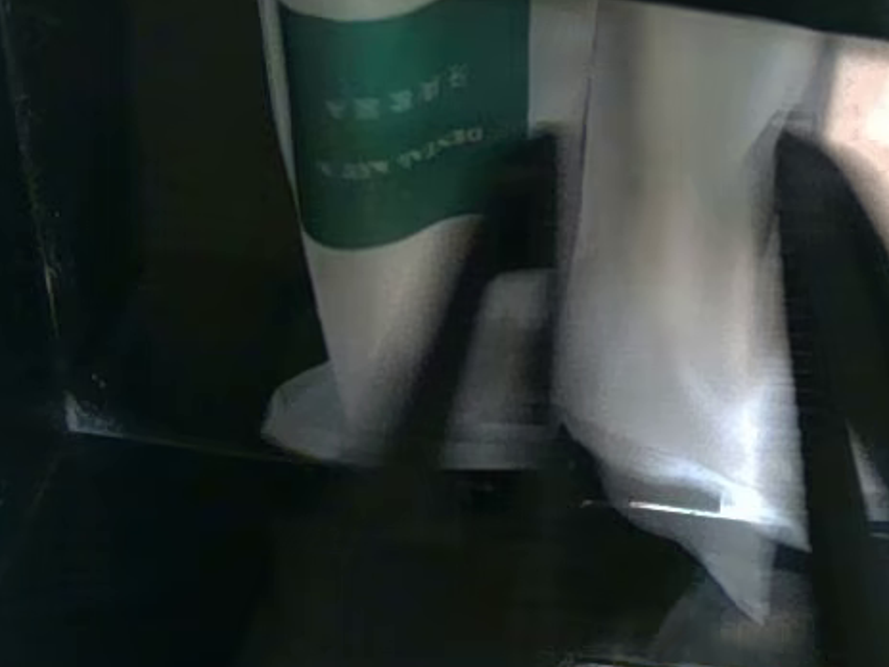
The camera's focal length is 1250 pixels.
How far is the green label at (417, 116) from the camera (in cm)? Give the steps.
Physical size ≈ 2.3 cm
Edges: (291, 129), (528, 105)
Apparent size = √((528 - 291)² + (129 - 105)²) = 238 px
Depth = focal length · physical size / apparent size = 1250 · 2.3 / 238 = 12.1 cm
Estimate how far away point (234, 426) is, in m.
0.18
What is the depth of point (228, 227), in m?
0.16
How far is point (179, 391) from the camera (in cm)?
17.8
